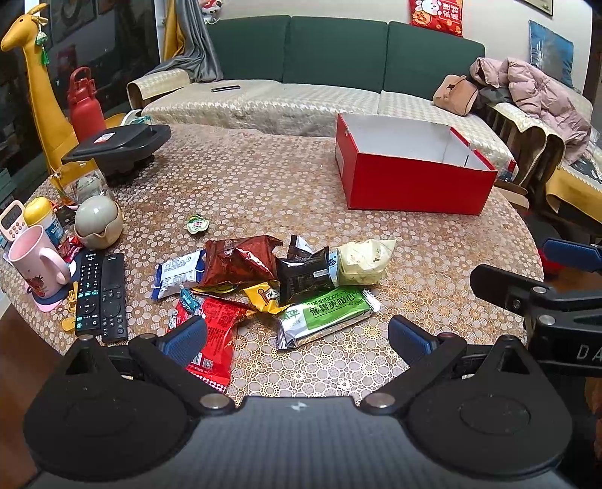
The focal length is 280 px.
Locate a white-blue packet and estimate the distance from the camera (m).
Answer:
(179, 273), 0.340 m

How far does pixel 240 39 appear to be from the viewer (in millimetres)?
1453

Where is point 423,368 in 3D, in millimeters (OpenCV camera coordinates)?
(37, 35, 73)

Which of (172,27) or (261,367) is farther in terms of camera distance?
(172,27)

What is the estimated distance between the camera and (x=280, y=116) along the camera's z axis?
1155mm

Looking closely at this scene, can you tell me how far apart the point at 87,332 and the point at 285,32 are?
1.86 metres

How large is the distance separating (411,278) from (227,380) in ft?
0.89

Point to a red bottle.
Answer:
[85,104]

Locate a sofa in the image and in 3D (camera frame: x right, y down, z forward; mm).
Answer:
[301, 102], at (13, -666, 1137)

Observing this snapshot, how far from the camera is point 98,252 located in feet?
1.24

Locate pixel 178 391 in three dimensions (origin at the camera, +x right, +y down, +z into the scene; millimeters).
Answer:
(-31, 37, 62)

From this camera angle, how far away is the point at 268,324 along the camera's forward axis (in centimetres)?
32.0

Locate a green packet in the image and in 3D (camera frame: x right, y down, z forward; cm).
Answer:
(327, 314), at (3.2, 7.0, 30.5)

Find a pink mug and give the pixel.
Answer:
[36,260]

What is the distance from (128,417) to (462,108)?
162.1 centimetres

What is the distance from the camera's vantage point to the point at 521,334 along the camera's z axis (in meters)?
0.29

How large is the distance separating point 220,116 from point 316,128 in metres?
0.48

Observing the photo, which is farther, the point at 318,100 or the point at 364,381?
the point at 318,100

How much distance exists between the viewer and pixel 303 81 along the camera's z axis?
153.1 centimetres

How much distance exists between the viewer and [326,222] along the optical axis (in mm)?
452

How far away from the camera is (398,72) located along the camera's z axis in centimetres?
134.9

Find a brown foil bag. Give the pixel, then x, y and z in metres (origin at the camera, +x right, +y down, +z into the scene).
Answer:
[241,261], at (-0.067, 0.013, 0.323)

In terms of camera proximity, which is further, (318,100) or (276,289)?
(318,100)
